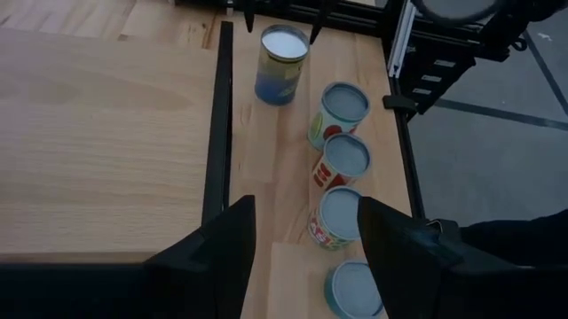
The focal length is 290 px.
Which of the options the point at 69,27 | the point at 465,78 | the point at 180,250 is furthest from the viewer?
the point at 465,78

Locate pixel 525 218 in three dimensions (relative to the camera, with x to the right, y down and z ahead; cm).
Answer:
(125.6, 29.3, 148.7)

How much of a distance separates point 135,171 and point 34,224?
0.067 metres

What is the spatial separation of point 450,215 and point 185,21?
143.6cm

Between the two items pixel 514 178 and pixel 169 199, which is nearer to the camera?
pixel 169 199

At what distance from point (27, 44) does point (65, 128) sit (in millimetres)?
103

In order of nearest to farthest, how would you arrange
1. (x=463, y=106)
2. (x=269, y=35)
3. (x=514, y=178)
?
(x=269, y=35)
(x=514, y=178)
(x=463, y=106)

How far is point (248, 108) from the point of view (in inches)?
17.60

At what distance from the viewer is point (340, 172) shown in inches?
14.02

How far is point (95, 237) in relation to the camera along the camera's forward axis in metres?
0.187

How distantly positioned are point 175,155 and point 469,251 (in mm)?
207

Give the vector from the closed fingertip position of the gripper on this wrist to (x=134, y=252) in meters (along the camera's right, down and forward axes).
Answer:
(-0.110, 0.041, 0.078)

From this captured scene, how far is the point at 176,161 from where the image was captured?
0.730ft

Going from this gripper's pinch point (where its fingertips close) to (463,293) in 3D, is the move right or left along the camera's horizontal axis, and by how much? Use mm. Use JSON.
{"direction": "right", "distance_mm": 23}

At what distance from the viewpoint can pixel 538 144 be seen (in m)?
1.791

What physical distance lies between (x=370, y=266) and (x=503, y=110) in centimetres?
232.8

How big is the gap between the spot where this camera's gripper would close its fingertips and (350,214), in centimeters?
23.7

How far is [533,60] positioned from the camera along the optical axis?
7.365 feet

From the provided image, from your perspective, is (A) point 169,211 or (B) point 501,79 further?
(B) point 501,79

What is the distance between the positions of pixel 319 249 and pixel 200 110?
8.83 inches

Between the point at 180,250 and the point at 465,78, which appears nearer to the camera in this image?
the point at 180,250

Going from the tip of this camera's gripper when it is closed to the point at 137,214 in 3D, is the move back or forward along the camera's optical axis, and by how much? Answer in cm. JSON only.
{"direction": "forward", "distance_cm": 8.9}

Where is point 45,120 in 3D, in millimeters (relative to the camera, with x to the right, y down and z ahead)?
(-186, -33, 220)

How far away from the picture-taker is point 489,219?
4.739 feet

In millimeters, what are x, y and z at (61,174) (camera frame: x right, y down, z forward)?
(-160, 8, 202)

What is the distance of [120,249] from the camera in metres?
0.186

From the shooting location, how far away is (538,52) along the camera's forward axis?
90.69 inches
